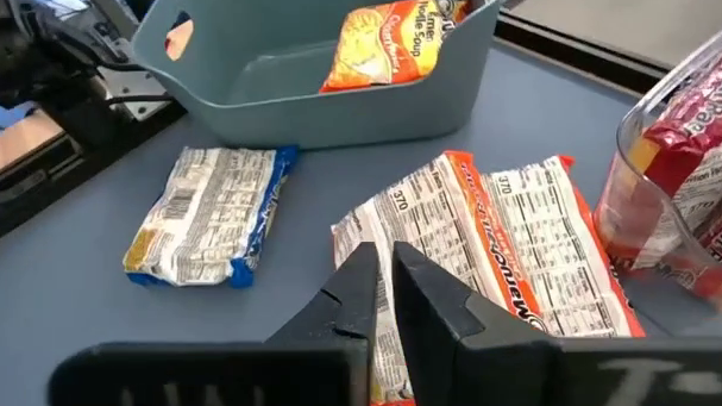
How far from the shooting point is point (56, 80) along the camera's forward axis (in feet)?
1.082

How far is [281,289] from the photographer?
0.921 ft

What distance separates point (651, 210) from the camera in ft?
0.625

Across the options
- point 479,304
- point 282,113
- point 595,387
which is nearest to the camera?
point 595,387

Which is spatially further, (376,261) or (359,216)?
(359,216)

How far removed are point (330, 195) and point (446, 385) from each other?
10.32 inches

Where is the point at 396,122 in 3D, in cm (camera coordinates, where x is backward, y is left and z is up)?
(-30.5, -2.8, 6.4)

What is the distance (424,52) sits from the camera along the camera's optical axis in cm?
29.8

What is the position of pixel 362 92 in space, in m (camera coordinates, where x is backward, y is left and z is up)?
(-0.273, -0.001, 0.078)

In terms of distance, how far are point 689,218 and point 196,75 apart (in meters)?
0.381

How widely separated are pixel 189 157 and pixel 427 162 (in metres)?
0.205

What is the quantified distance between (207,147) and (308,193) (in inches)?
5.16

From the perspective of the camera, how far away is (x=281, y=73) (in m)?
0.421

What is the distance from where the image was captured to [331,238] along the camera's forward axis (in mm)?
296

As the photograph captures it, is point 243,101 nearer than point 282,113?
No

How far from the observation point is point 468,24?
232 millimetres

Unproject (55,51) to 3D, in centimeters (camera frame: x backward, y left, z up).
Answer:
(-31.4, 25.5, 12.6)

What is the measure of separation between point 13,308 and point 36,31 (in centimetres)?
22.7

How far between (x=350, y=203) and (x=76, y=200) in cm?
28.2

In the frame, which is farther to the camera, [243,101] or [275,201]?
[243,101]

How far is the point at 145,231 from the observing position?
296 millimetres

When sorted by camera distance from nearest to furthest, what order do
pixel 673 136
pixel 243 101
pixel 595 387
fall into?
pixel 595 387
pixel 673 136
pixel 243 101

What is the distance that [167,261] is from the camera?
277mm
